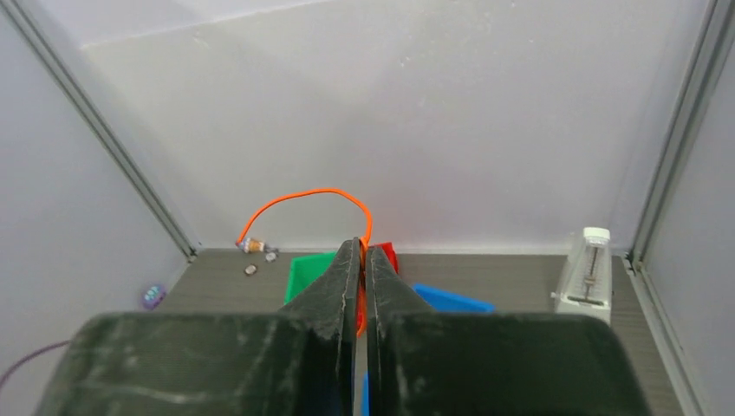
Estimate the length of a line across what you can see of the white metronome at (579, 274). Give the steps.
Actual size ~ 8.2 cm
Edges: (562, 273), (611, 276)
Size in the image = sqrt((611 - 562)**2 + (276 - 273)**2) = 49 px
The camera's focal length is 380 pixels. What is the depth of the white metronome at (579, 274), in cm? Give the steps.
Depth = focal length * actual size / size in the image = 380 * 8.2 / 49 = 63.6 cm
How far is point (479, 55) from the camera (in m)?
0.628
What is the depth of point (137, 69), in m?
0.788
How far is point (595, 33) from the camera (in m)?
0.572
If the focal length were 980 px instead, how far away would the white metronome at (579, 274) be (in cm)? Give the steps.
Depth = focal length * actual size / size in the image = 980 * 8.2 / 49 = 164.0 cm
